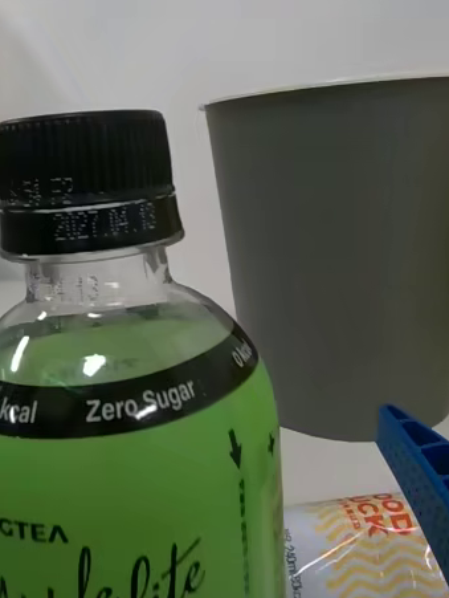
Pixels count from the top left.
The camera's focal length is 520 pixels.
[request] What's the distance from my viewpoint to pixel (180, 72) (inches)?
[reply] 21.8 in or so.
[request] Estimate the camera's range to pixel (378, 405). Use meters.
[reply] Around 0.353 m.
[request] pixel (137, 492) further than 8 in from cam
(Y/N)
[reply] N
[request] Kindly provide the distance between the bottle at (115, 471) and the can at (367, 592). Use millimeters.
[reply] Just about 155 mm.
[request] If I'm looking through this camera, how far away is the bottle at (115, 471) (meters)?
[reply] It's roughly 0.090 m from the lens.
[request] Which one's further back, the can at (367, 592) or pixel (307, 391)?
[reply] It would be pixel (307, 391).
